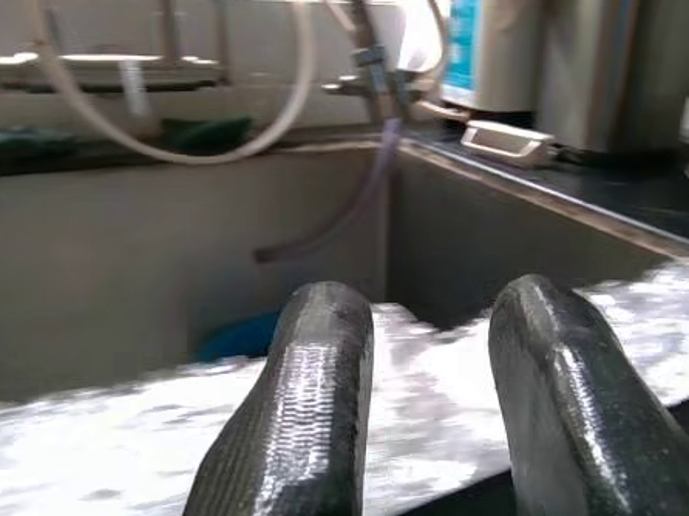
greater camera distance (pixel 586,485, pixel 85,149) ... Pixel 85,149
d(pixel 532,353, pixel 617,362) ... 1.1cm
pixel 283,405 distance from viewpoint ... 6.6cm
pixel 283,405 distance from pixel 586,485 ... 3.2cm
pixel 61,28 depth estimate ... 52.8cm
